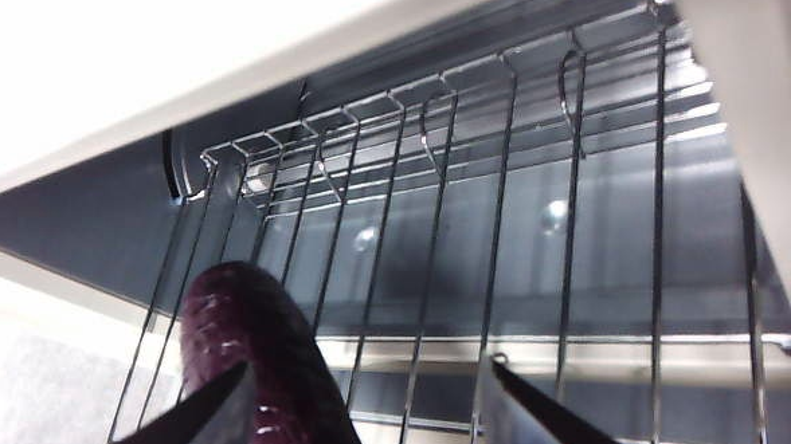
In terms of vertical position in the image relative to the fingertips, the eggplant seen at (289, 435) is further down.
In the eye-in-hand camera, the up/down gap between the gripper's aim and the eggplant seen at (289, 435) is 2.8 cm down.
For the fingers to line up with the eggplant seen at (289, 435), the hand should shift 2.1 cm left.
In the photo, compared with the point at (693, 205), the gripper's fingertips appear lower.
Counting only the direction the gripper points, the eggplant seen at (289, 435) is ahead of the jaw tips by 1.5 cm.
